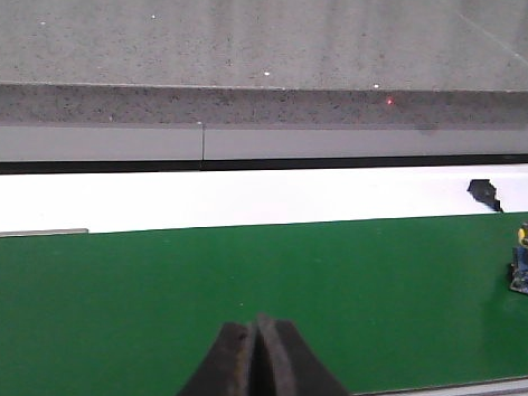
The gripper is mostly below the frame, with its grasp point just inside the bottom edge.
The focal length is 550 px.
- What forward distance along the approach axis separates the fingertips from the green conveyor belt in millimetres? Just the number.
= 183
- left or right to line up w/ the green conveyor belt?
= left
